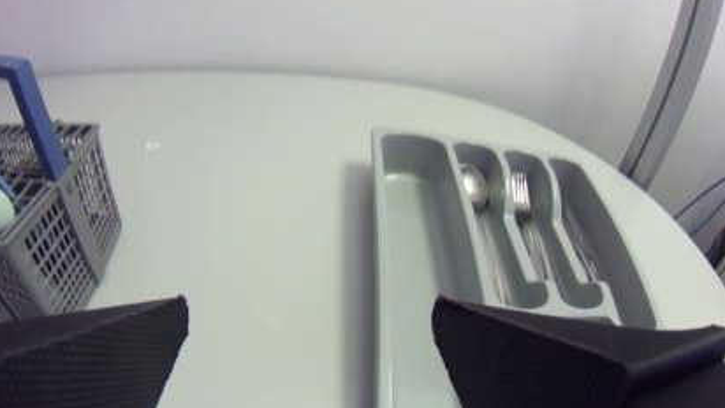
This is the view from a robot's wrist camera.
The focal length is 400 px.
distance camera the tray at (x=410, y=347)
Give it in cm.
30.5
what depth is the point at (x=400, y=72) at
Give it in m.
0.724
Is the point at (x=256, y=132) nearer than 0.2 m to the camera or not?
nope
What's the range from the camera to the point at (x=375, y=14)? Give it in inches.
25.5
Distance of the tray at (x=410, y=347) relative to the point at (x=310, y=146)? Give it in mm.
299
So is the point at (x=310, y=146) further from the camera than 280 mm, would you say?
yep
